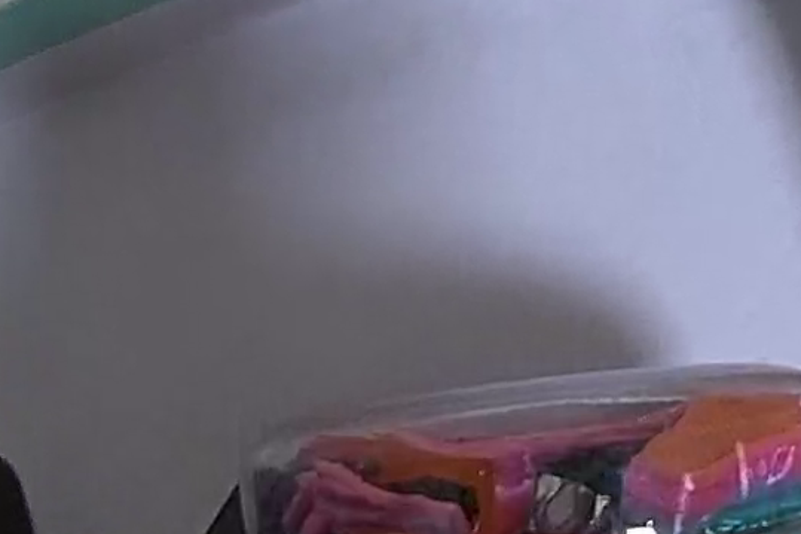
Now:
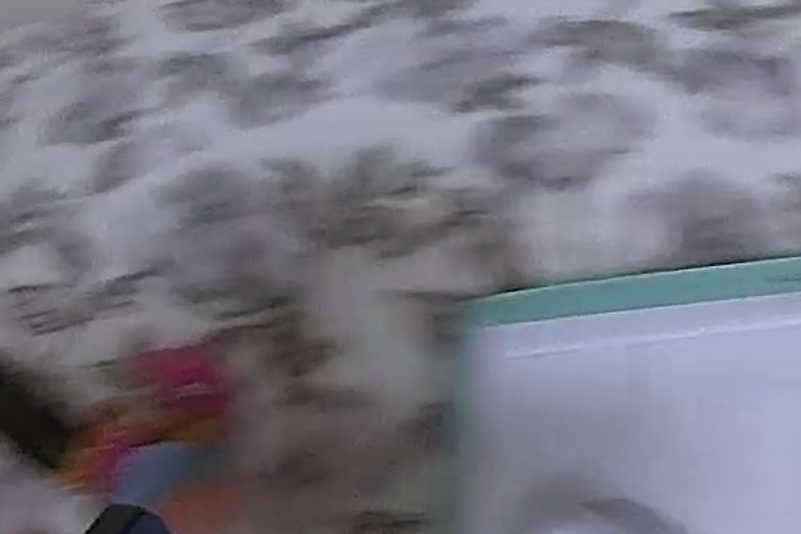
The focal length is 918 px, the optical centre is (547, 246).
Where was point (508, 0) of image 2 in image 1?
out of view
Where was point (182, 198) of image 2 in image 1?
out of view
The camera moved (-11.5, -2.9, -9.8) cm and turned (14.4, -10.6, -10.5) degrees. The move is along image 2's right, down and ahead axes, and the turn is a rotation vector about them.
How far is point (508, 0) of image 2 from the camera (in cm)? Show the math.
Same point in image 1: out of view, so can't triangulate
Depth by eye ≈ 42.1 cm
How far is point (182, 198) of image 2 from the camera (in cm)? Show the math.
Same point in image 1: out of view, so can't triangulate
Depth by eye ≈ 39.0 cm
